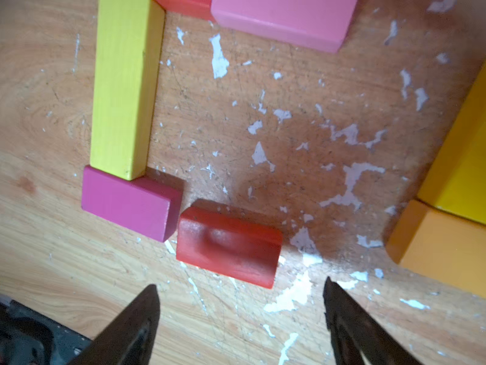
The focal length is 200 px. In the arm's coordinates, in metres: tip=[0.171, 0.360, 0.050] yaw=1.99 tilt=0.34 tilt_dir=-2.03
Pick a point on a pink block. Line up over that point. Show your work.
Pink block: at (285, 18)
Spot straight below the gripper: (251, 267)
Error right in the picture ~ 0.013 m
Error up in the picture ~ 0.113 m
Picture right, in the arm's axes = (cos(yaw), sin(yaw)) = (cos(1.99), sin(1.99)) = (-0.407, 0.913)
Picture up, in the arm's axes = (-sin(yaw), cos(yaw)) = (-0.913, -0.407)
Move = error right * picture right + error up * picture up = 0.013 * (-0.407, 0.913) + 0.113 * (-0.913, -0.407) = (-0.108, -0.034) m
Target = tip + move = (0.171, 0.360) + (-0.108, -0.034) = (0.063, 0.326) m
Distance to move = sqrt((-0.108)**2 + (-0.034)**2) = 0.113 m
Already lined up (within 0.02 m)? 0.113 >= 0.02, so no
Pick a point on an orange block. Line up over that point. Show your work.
Orange block: at (468, 256)
Spot straight below the gripper: (251, 267)
Error right in the picture ~ 0.097 m
Error up in the picture ~ 0.019 m
Picture right, in the arm's axes = (cos(yaw), sin(yaw)) = (cos(1.99), sin(1.99)) = (-0.407, 0.913)
Picture up, in the arm's axes = (-sin(yaw), cos(yaw)) = (-0.913, -0.407)
Move = error right * picture right + error up * picture up = 0.097 * (-0.407, 0.913) + 0.019 * (-0.913, -0.407) = (-0.057, 0.081) m
Target = tip + move = (0.171, 0.360) + (-0.057, 0.081) = (0.114, 0.441) m
Distance to move = sqrt((-0.057)**2 + 0.081**2) = 0.099 m
Already lined up (within 0.02 m)? 0.099 >= 0.02, so no
